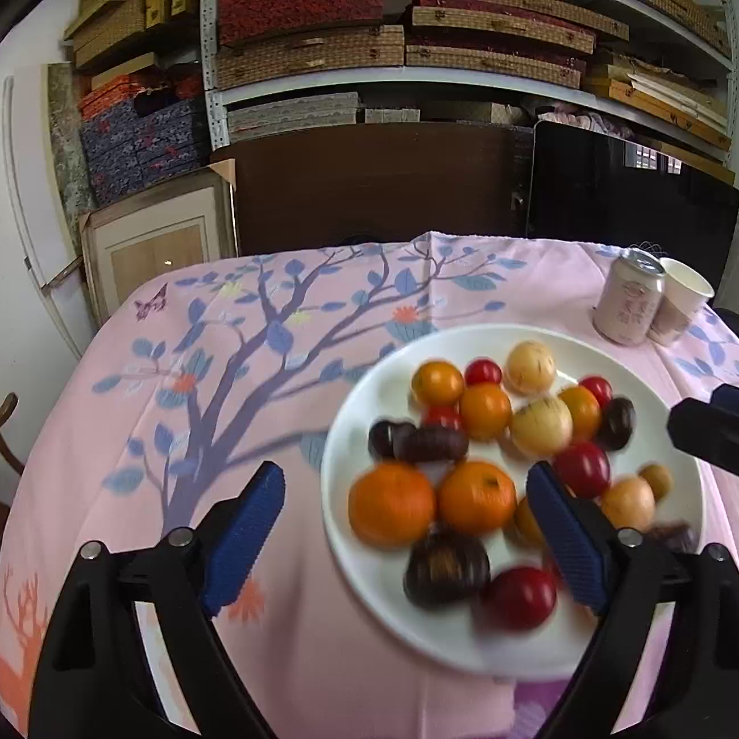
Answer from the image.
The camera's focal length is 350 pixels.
Reading across the image the way English is read, which one comes earlier, the orange fruit at <392, 501> or the paper cup?
1. the paper cup
2. the orange fruit
=> 2.
To move the paper cup farther from the middle of the picture, which way would it have to go, right or left?
1. right
2. left
=> 1.
